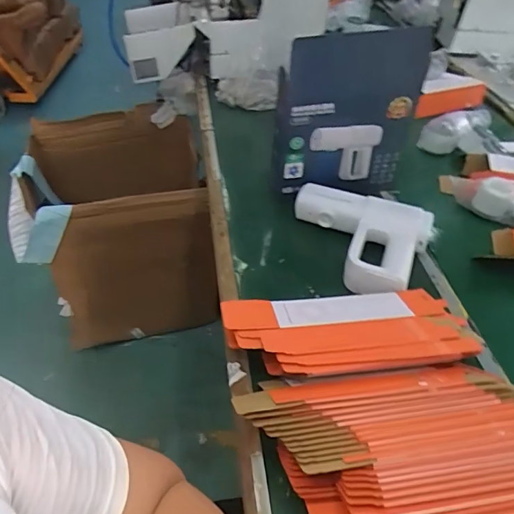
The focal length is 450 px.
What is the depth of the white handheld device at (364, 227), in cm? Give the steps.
Opposite edges: (295, 215), (434, 215)
True size ≈ 22.5 cm
Size in pixels = 434 - 295 = 139 px
Depth = focal length × true size / size in pixels = 450 × 22.5 / 139 = 72.8 cm
